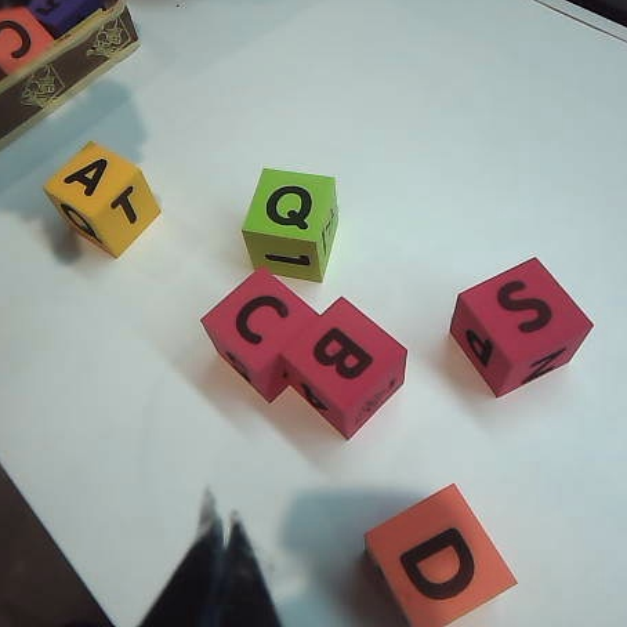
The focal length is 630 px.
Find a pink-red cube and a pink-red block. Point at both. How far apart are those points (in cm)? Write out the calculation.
Pink-red cube: pixel (347, 365), depth ≈ 34.5 cm
Pink-red block: pixel (518, 326), depth ≈ 34.2 cm
Difference in the image plane ≈ 9.5 cm
Depth difference = 34.5 - 34.2 = 0.3 cm
Straight-line distance = √(difference in the image plane² + depth difference²) = √(9.5² + 0.3²) = 9.5 cm
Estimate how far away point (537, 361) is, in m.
0.346
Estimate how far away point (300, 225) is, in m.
0.395
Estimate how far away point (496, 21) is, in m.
0.531
